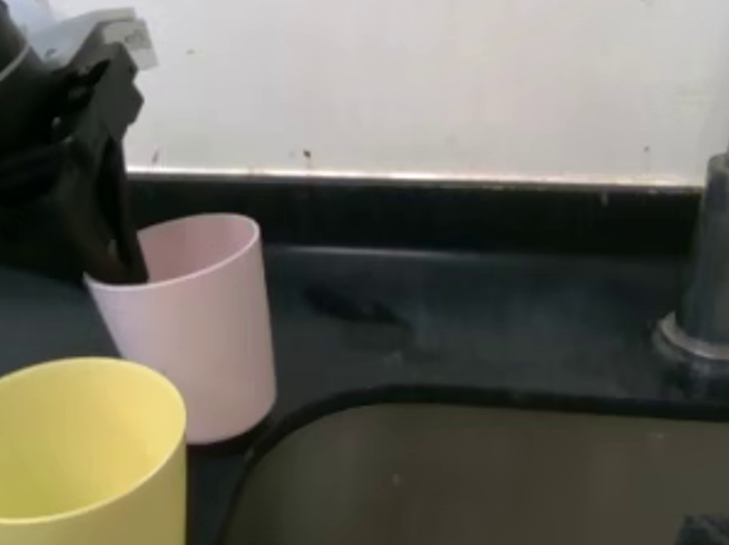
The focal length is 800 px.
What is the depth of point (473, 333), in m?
0.43
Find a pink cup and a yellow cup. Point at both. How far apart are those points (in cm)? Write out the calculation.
Pink cup: pixel (189, 323), depth ≈ 31.5 cm
Yellow cup: pixel (57, 448), depth ≈ 27.6 cm
Gap across the image ≈ 5.7 cm
Depth gap = 31.5 - 27.6 = 3.9 cm
Total distance = sqrt(gap across the image^2 + depth gap^2) = sqrt(5.7^2 + 3.9^2) = 6.9 cm
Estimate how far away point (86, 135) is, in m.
0.28
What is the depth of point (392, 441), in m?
0.36
